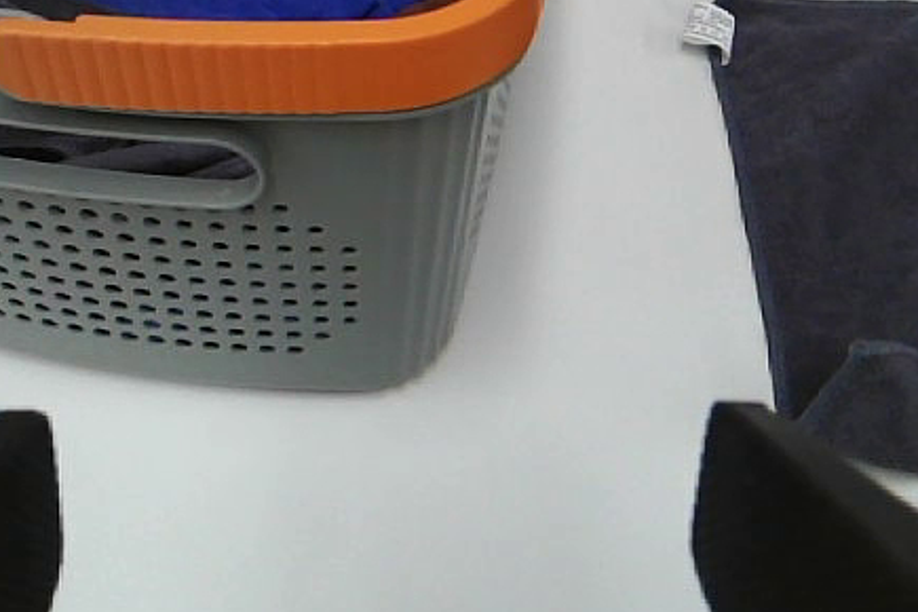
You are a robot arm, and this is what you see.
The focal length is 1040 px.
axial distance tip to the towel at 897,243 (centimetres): 31.9
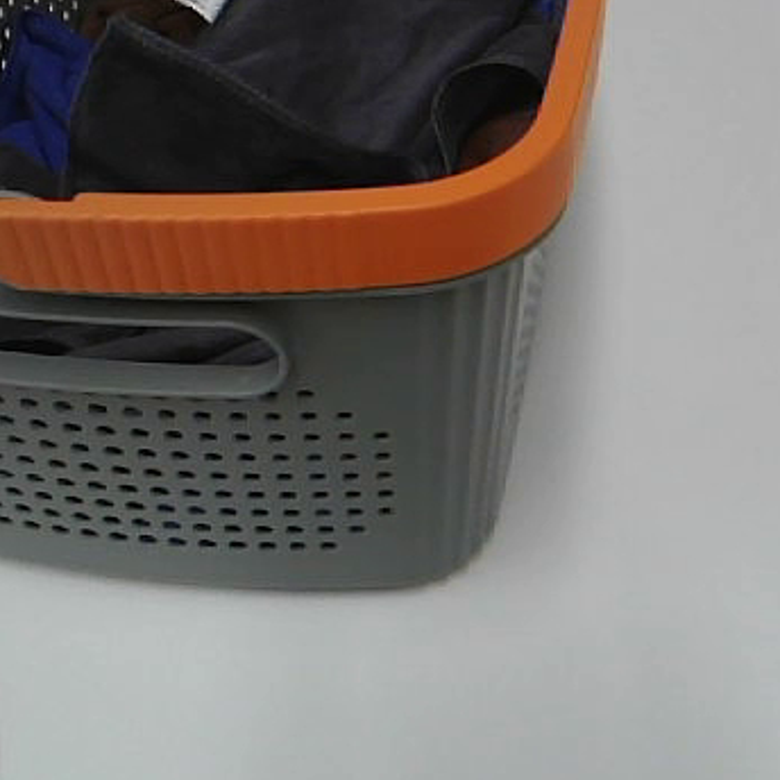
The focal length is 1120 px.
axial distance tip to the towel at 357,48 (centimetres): 43.9
